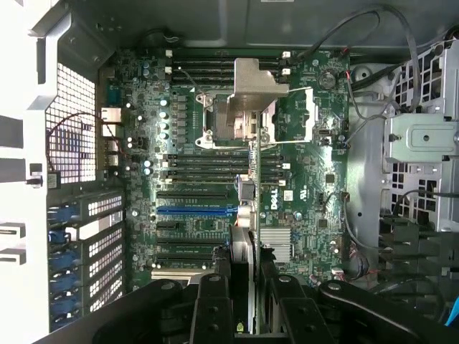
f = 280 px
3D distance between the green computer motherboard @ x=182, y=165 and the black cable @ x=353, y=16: 24.1 cm
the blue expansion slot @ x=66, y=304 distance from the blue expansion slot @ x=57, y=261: 4.0 cm
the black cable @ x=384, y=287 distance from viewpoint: 26.9 cm
